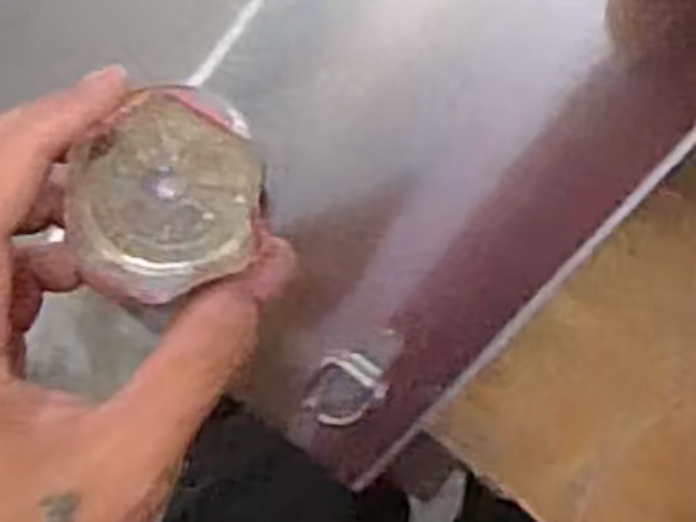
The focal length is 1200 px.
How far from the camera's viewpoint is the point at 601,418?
25.96 inches

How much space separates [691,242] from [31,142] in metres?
0.428

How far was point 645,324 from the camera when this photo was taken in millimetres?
648

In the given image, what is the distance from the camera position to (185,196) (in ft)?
1.057

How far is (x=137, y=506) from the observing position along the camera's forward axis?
1.021 ft

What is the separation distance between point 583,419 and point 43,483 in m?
0.413

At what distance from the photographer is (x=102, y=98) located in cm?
29.7

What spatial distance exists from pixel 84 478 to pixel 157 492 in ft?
0.064

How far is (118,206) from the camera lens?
0.324 meters

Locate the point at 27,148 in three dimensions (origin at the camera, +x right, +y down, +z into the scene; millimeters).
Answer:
(-79, -28, 287)

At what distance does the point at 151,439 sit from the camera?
1.021ft

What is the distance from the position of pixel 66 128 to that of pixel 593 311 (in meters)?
0.416

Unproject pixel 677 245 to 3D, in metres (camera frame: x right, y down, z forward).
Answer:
(0.167, -0.009, 0.635)

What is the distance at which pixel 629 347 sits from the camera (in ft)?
2.141

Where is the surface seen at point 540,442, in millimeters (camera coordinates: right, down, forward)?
(101, 96, 667)

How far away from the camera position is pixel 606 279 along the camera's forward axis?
25.45 inches
